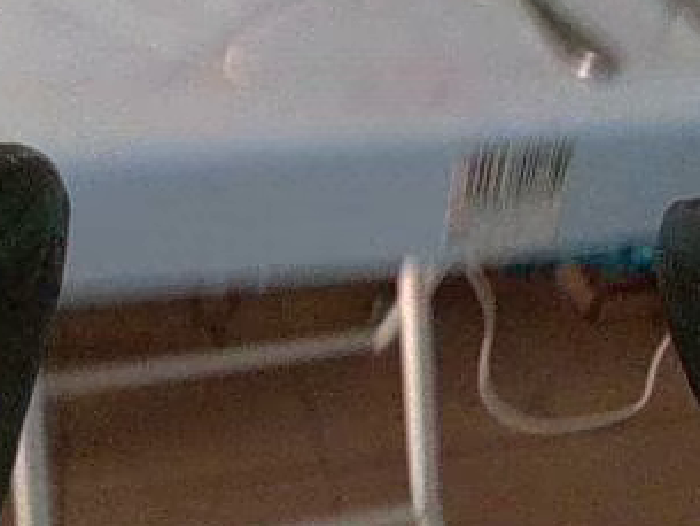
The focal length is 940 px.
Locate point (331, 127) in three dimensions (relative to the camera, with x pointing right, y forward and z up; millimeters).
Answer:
(-4, 231, 34)

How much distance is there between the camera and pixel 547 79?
0.262 meters

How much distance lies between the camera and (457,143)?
0.240 metres

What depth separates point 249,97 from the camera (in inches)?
9.32

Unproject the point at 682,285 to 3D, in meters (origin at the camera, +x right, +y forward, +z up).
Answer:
(0.035, 0.101, -0.002)

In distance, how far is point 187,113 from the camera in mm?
227

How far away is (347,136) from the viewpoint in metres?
0.232

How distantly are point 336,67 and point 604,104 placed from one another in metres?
0.074

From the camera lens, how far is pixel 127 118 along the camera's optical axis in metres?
0.223

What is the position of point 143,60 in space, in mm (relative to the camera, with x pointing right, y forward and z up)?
(-56, 247, 55)

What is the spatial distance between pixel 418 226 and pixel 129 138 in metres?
0.081

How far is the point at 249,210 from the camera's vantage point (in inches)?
9.23

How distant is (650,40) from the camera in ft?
0.949

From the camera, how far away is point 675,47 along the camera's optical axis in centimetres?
28.6

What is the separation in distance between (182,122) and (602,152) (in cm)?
11.3

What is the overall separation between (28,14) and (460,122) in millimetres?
129
